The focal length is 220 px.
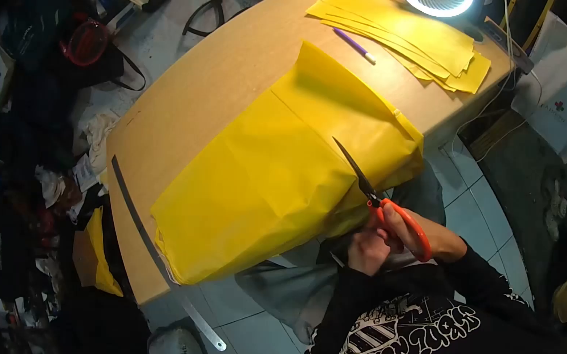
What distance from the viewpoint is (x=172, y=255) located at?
1.295ft

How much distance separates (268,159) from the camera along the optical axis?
354mm

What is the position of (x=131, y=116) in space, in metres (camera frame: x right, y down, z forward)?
(-0.482, -0.192, 0.565)

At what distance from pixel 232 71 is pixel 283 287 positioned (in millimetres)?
549

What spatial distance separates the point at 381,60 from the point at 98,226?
1.561 meters

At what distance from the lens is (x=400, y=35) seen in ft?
1.114

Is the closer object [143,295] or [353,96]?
[353,96]

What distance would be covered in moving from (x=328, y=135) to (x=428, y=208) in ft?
1.264

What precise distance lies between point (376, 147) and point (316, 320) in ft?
1.315

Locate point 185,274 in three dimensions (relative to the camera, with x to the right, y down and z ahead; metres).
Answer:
(-0.197, 0.191, 0.381)

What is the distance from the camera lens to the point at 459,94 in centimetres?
28.6

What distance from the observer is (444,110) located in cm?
29.5

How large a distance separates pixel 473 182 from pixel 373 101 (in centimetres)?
100.2

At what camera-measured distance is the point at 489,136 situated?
0.663m

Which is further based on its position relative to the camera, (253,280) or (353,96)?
(253,280)

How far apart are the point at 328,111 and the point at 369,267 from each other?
0.955 ft

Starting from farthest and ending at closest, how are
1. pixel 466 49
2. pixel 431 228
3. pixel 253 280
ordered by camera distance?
1. pixel 253 280
2. pixel 466 49
3. pixel 431 228

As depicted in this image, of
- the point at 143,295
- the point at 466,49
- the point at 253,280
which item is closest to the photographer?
the point at 466,49

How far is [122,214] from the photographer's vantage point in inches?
19.16

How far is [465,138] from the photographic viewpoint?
92.1 centimetres

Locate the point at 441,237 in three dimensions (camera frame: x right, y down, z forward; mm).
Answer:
(201, 76, 226)

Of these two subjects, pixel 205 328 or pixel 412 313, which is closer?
pixel 412 313

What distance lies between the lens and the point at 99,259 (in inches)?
36.07
